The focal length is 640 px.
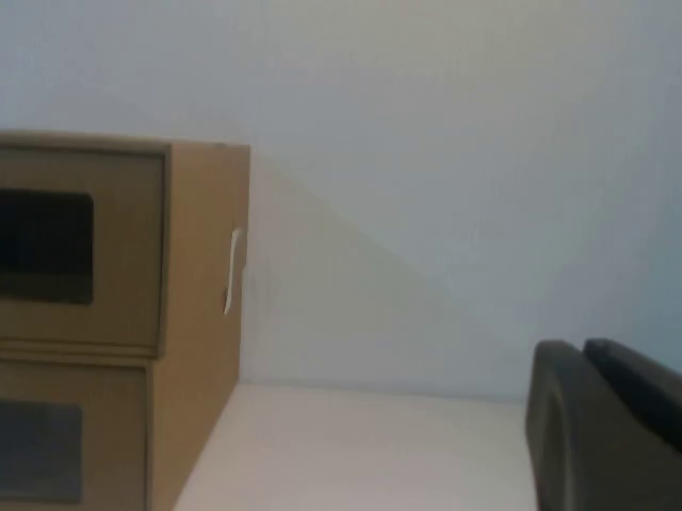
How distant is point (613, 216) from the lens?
64.7 centimetres

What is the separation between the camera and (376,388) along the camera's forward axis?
69.5 centimetres

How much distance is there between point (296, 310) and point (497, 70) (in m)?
0.313

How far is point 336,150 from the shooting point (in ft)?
2.128

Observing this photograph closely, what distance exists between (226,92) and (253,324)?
9.51 inches

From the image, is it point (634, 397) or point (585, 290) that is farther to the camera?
point (585, 290)

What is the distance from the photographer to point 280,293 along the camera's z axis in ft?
2.231

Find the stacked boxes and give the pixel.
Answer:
[203, 246]

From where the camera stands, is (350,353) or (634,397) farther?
(350,353)

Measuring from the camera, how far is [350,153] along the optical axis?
25.53 inches

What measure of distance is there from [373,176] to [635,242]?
27.1 centimetres

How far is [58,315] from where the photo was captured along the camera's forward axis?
15.61 inches

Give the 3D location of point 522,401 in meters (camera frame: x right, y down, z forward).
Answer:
(0.201, 0.147, 0.684)

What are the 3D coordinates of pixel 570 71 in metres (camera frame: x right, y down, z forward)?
(0.228, -0.183, 0.621)

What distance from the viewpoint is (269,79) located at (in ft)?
2.099

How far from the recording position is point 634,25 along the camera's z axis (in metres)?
0.610
